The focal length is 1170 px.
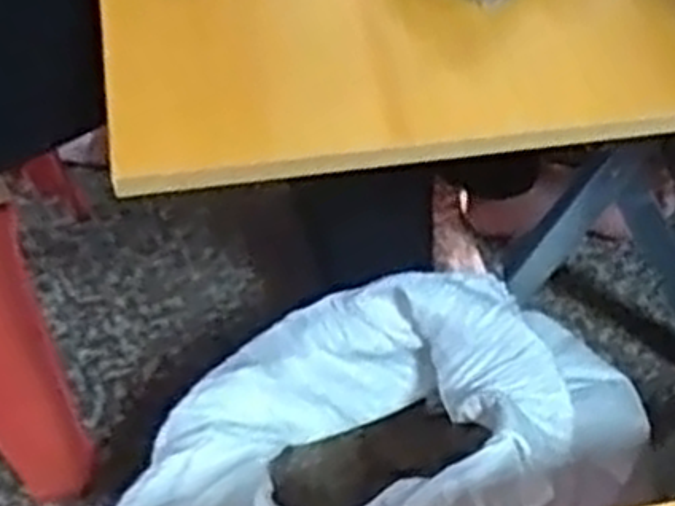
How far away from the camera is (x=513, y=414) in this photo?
0.676 metres

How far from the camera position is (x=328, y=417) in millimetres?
806

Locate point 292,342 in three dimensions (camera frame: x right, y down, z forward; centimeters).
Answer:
(-3.0, 6.2, 81.3)

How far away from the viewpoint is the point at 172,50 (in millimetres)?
619

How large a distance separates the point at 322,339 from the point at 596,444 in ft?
0.649

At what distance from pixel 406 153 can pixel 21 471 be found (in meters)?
0.646

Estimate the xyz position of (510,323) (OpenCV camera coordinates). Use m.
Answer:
(0.110, 0.045, 0.738)

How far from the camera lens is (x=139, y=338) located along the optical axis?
1.170 m

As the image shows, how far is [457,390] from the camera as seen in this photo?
0.748m

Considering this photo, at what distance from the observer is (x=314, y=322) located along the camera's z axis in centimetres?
81.0

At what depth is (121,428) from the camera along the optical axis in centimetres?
110.6

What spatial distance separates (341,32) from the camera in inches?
23.35

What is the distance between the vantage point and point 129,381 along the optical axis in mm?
1145

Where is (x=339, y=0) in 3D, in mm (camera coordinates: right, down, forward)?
(3, -126, 602)

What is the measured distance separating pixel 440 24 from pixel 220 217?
649 mm
